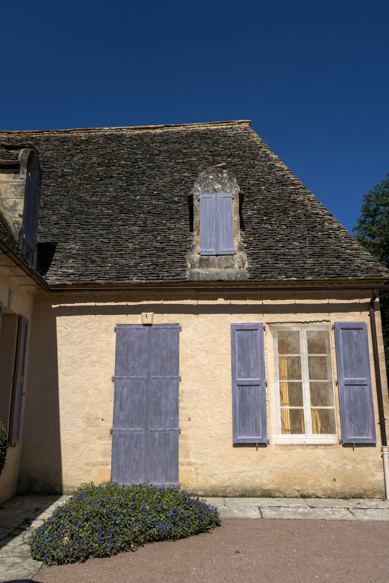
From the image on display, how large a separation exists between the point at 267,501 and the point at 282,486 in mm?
414

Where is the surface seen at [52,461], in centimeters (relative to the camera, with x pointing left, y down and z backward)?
(219, 262, -685)

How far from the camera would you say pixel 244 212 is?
28.3 feet

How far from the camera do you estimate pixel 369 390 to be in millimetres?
6828

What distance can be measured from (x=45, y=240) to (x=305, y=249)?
477cm

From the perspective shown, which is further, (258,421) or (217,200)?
(217,200)

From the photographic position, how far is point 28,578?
392cm

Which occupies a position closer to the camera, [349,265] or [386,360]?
[349,265]

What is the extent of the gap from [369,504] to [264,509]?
156 centimetres

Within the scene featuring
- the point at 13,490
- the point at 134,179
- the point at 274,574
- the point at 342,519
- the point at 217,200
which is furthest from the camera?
the point at 134,179

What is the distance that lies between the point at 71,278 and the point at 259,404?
3627mm

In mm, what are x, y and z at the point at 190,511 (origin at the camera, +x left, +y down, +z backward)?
(47, 2546, -5125)

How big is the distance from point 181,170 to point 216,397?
5.38 metres

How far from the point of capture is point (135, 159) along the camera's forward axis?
10680 millimetres

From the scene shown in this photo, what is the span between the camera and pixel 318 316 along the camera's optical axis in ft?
23.5

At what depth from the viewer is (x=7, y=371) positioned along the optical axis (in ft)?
21.3

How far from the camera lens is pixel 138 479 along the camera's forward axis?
6.65 meters

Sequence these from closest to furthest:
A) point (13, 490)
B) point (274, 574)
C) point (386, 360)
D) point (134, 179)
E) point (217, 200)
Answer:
point (274, 574) < point (13, 490) < point (217, 200) < point (134, 179) < point (386, 360)

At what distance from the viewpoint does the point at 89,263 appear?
768 cm

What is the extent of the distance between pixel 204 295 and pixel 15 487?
13.6 feet

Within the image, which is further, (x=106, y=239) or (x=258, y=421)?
(x=106, y=239)

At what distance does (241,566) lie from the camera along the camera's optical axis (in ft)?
13.6

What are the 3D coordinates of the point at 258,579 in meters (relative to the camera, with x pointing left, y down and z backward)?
(-0.56, 2.53, -3.90)
